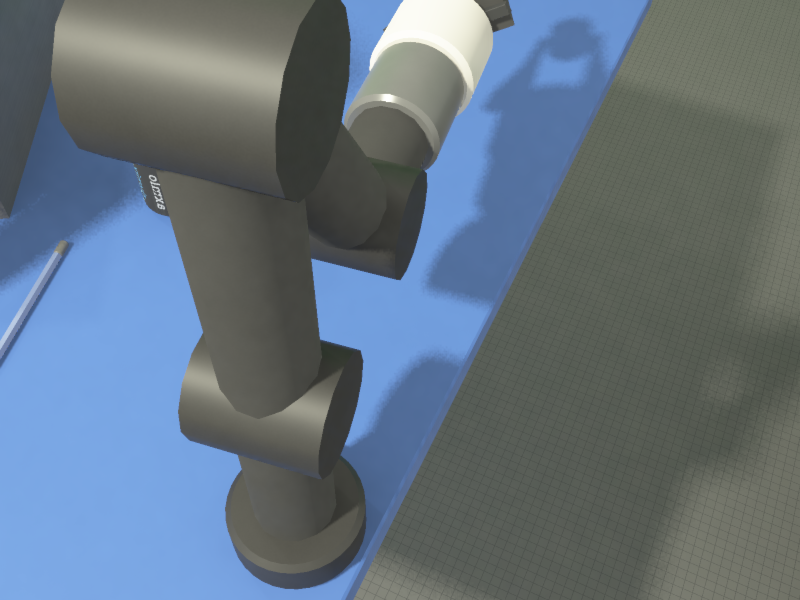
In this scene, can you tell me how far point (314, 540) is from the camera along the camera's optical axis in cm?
52.5

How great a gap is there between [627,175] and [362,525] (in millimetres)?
1431

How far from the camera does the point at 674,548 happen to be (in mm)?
1318

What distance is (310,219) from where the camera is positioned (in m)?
0.398

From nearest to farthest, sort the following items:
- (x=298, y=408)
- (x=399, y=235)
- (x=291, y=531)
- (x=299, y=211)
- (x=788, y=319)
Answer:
(x=299, y=211) < (x=298, y=408) < (x=399, y=235) < (x=291, y=531) < (x=788, y=319)

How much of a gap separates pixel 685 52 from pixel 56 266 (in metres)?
1.779

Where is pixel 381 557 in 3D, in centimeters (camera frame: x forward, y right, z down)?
(130.3, -2.8, 38.8)

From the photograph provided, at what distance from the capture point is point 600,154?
6.089ft

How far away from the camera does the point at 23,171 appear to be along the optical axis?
76.6 centimetres

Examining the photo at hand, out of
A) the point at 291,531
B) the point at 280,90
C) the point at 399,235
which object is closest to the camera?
the point at 280,90

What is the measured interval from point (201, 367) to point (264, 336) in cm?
7.2

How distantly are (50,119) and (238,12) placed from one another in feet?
2.074

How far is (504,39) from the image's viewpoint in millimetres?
895

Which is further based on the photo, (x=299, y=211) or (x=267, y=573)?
(x=267, y=573)

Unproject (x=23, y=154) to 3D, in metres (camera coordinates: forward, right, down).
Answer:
(0.767, -0.334, -0.129)

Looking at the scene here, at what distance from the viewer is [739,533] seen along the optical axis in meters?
1.334

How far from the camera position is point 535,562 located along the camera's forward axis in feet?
4.269

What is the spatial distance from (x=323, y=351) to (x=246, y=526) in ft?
0.547

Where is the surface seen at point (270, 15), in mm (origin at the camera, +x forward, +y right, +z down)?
(248, -37, -82)

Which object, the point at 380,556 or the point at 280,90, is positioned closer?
the point at 280,90

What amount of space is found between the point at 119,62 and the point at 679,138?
1.801 metres

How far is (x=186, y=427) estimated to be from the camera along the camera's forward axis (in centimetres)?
42.3

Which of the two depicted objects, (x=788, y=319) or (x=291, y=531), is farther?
(x=788, y=319)
